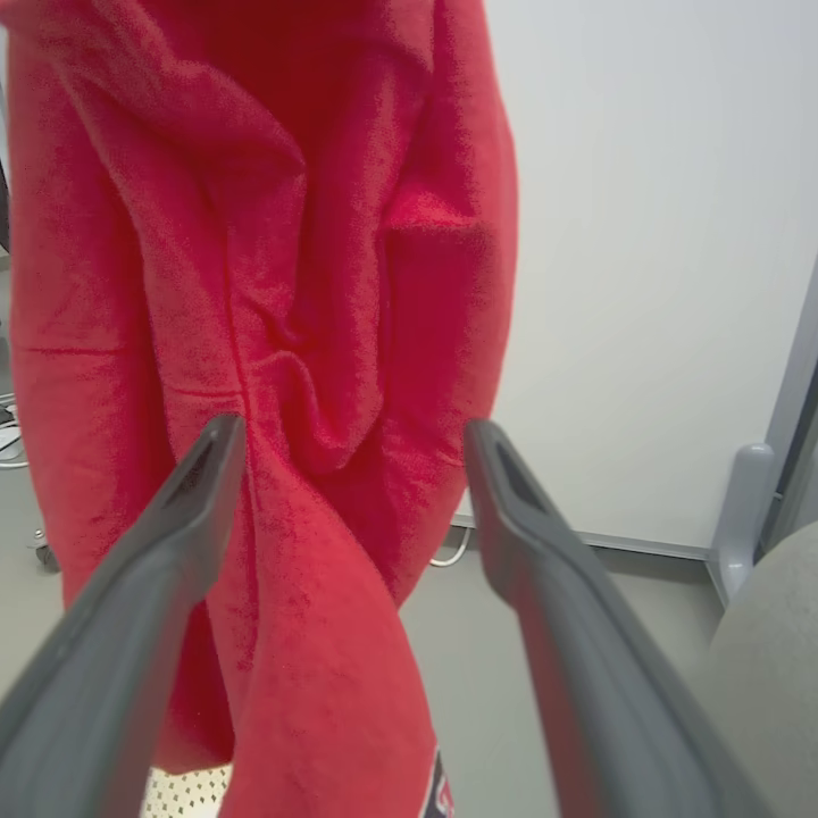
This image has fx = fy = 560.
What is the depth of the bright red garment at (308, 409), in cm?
13.9
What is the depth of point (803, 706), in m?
0.309
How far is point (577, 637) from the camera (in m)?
0.065
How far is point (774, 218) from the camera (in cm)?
54.9
